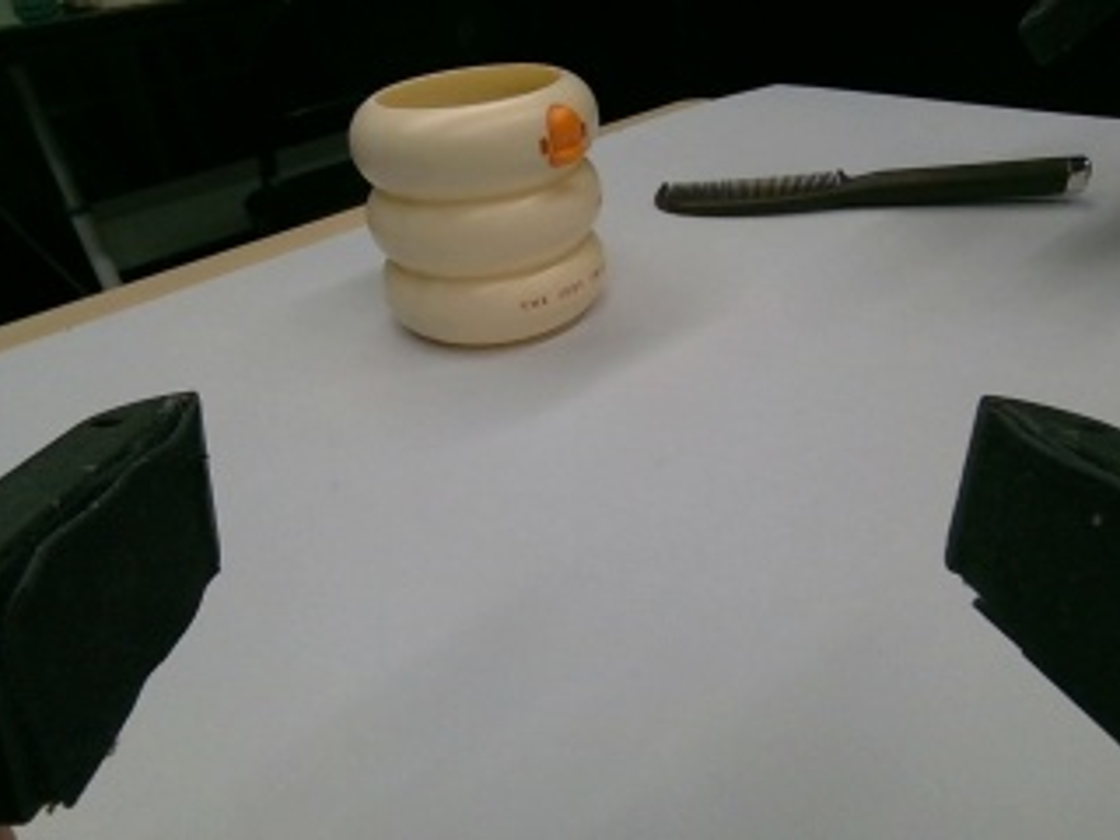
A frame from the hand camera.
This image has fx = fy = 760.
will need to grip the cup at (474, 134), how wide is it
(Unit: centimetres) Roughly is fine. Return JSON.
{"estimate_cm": 10}
